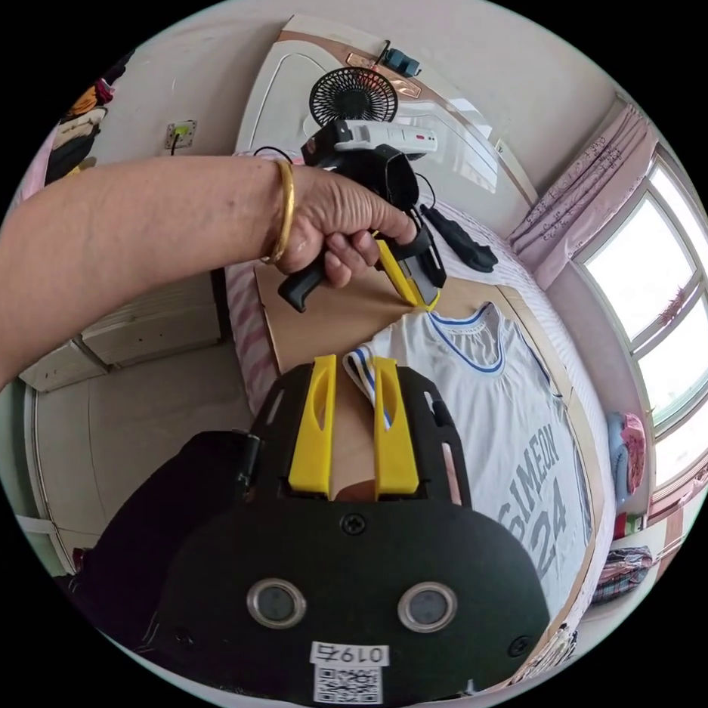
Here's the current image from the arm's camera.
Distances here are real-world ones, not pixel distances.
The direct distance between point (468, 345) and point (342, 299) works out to 25.0 cm.
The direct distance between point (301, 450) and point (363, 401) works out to 16.9 cm.
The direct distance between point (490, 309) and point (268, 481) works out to 60.0 cm.
